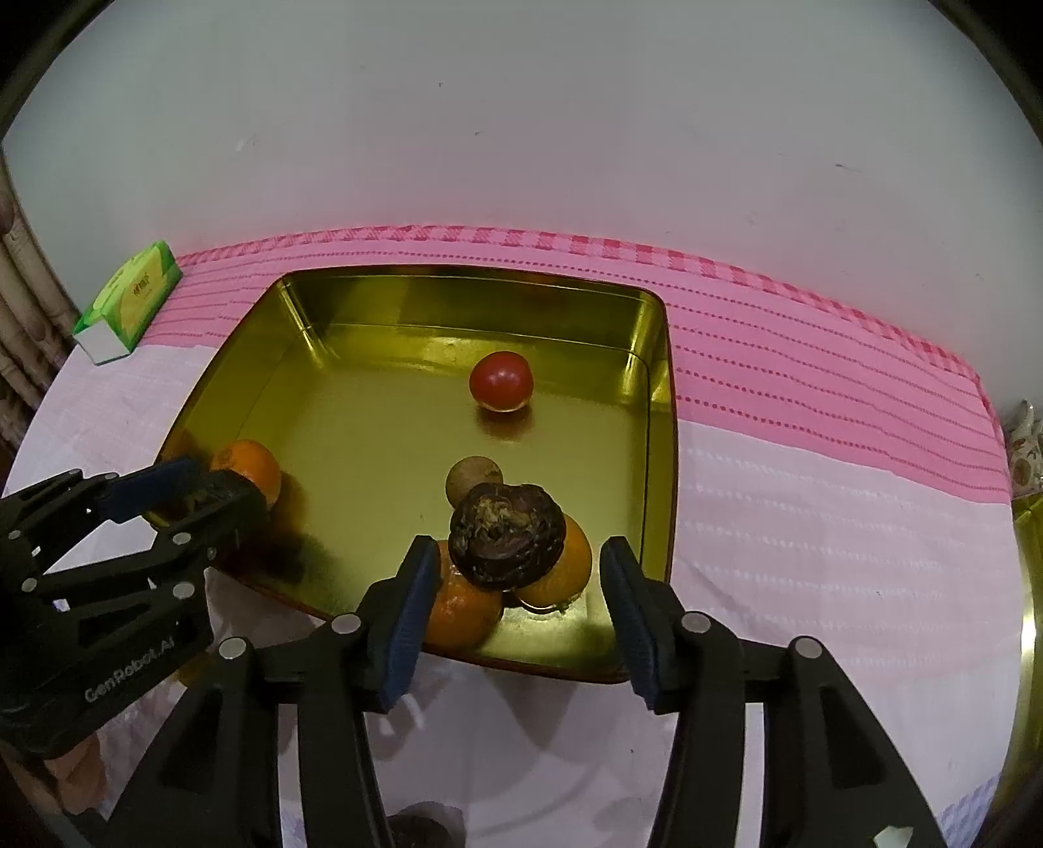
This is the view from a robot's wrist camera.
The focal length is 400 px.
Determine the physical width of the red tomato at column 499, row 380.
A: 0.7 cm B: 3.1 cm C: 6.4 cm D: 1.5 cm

B

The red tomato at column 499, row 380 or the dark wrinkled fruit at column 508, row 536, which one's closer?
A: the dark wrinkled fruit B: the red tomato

A

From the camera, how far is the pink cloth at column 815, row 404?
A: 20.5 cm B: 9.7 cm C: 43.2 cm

A

